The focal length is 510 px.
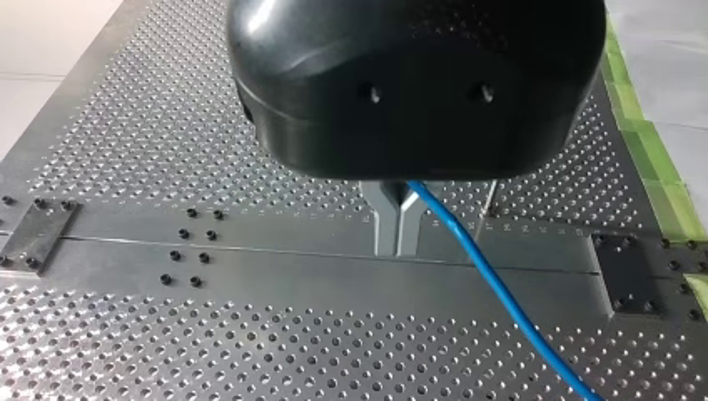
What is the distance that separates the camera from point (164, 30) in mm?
829

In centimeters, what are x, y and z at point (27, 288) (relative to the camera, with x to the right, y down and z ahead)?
(-33.2, 7.2, 50.8)

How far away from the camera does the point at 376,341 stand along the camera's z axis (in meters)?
0.478

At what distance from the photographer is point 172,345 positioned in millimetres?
471

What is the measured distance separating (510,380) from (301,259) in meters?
0.236

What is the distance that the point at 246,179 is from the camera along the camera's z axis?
0.613m

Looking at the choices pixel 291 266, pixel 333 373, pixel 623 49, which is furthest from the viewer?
pixel 623 49

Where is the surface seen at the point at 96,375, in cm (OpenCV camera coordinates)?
(-23.4, 14.1, 45.2)

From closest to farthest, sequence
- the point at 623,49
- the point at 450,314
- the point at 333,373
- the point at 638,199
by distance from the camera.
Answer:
the point at 333,373
the point at 450,314
the point at 638,199
the point at 623,49

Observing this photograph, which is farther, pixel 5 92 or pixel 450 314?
pixel 5 92

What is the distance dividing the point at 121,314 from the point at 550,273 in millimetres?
434

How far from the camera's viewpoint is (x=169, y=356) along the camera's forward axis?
464 mm

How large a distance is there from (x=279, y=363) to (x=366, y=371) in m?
0.079

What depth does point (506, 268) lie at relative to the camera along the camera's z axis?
53.8 cm

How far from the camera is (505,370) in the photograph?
18.24 inches

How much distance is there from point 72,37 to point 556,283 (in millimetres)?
807

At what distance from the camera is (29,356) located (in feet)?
1.512

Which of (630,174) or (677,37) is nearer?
(630,174)

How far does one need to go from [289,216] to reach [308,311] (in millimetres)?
125

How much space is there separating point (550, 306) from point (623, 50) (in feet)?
1.740

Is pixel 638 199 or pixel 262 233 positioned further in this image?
pixel 638 199

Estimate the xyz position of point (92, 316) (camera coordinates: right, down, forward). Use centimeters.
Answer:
(-25.6, 9.6, 48.9)

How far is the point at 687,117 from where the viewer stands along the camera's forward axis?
0.713 meters
